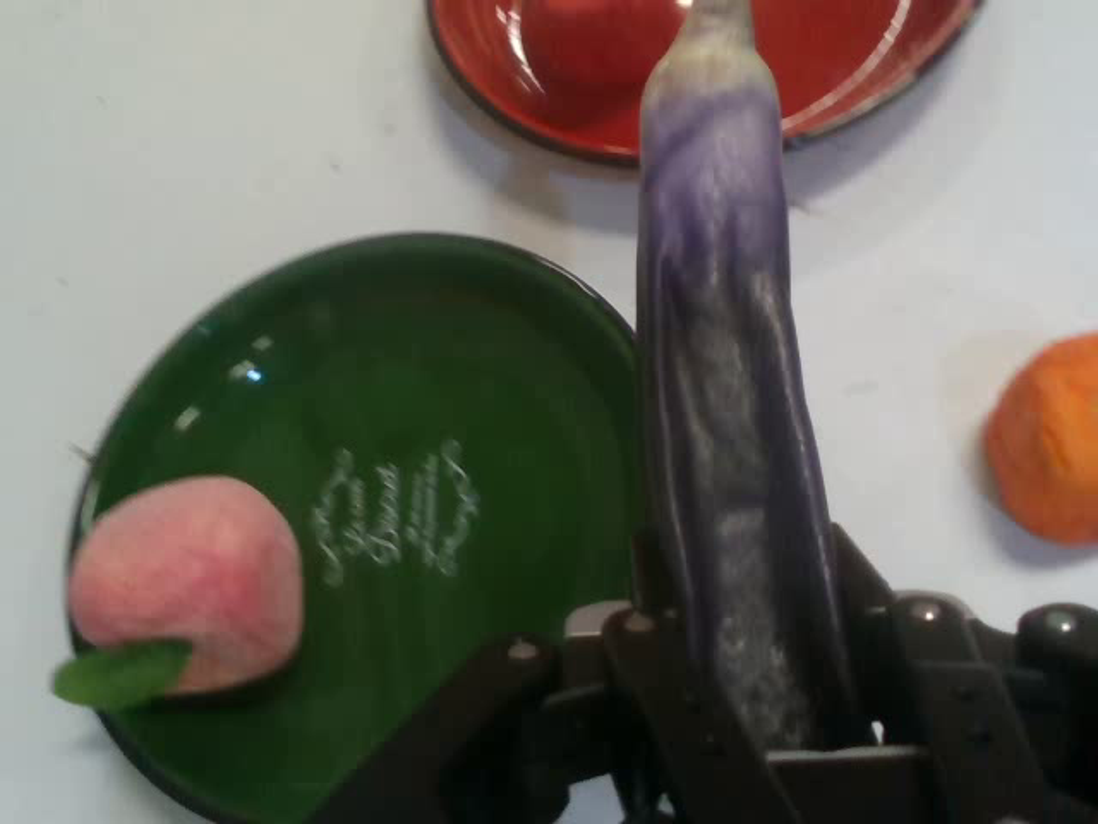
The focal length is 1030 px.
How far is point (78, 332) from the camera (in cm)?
46.3
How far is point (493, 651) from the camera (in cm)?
13.5
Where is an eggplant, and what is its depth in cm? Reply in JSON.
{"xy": [728, 430], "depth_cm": 17.5}
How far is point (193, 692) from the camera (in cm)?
36.2
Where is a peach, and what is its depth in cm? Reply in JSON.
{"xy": [180, 584], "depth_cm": 32.6}
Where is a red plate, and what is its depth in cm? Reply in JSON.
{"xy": [860, 86], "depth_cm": 42.3}
